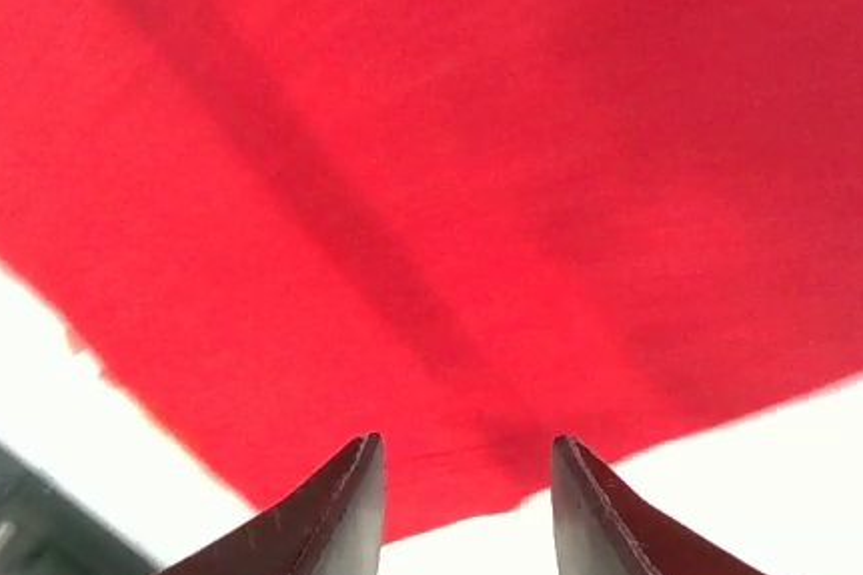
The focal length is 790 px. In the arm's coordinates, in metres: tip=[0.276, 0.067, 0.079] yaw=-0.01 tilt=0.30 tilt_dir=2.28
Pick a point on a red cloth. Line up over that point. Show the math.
Red cloth: at (471, 163)
Where the gripper would land: (525, 261)
Error right in the image ≈ -0.014 m
Error up in the image ≈ 0.026 m
Image right, in the arm's axes = (cos(yaw), sin(yaw)) = (cos(-0.01), sin(-0.01)) = (1.000, -0.010)
Image up, in the arm's axes = (-sin(yaw), cos(yaw)) = (0.010, 1.000)
Move = error right * image right + error up * image up = -0.014 * (1.000, -0.010) + 0.026 * (0.010, 1.000) = (-0.014, 0.026) m
Target = tip + move = (0.276, 0.067) + (-0.014, 0.026) = (0.262, 0.093) m
Distance to move = sqrt((-0.014)^2 + 0.026^2) = 0.030 m
Lined up before moving (within 0.02 m)? 0.030 >= 0.02, so no
